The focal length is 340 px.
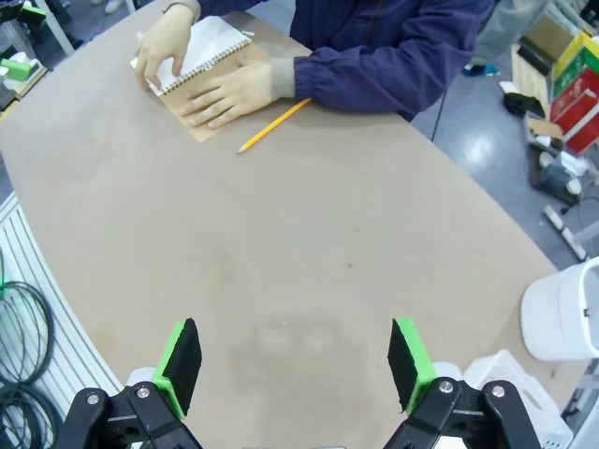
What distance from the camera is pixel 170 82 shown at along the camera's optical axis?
546 millimetres

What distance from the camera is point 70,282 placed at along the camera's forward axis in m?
0.43

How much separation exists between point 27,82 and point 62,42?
0.55m

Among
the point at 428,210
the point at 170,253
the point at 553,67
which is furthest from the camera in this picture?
the point at 553,67

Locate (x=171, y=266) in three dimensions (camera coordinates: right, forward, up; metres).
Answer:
(-0.177, 0.446, -0.046)

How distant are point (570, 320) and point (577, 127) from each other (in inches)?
74.40

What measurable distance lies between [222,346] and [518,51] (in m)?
2.71

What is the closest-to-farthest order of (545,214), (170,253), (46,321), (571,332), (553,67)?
(571,332) < (170,253) < (46,321) < (545,214) < (553,67)

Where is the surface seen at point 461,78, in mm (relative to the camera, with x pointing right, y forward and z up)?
(987, 1758, 940)

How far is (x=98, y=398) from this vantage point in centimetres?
8.0

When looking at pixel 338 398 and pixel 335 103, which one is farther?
pixel 335 103

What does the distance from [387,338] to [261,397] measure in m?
0.18

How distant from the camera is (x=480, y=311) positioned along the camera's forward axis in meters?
0.44

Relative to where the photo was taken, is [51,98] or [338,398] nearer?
[338,398]

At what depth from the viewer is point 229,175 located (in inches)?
19.35

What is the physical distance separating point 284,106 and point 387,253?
0.952 ft

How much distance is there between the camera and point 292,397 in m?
0.40

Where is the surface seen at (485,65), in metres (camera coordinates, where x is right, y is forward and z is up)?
(1.159, 1.720, 1.047)

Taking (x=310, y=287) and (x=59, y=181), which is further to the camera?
(x=59, y=181)

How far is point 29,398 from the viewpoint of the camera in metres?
0.47

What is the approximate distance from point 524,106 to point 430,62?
5.636 feet

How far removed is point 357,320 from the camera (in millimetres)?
430

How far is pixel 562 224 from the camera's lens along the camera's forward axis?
1.43m
